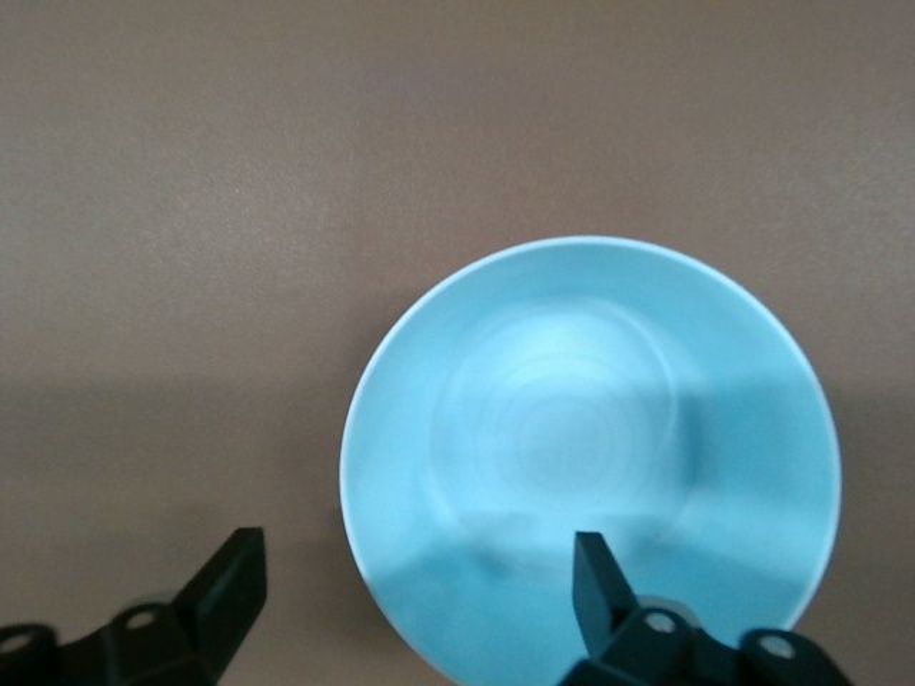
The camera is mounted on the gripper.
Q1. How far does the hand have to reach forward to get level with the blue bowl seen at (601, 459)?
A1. 14 millimeters

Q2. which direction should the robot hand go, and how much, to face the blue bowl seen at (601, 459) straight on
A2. right by 55 millimeters, then up by 22 millimeters

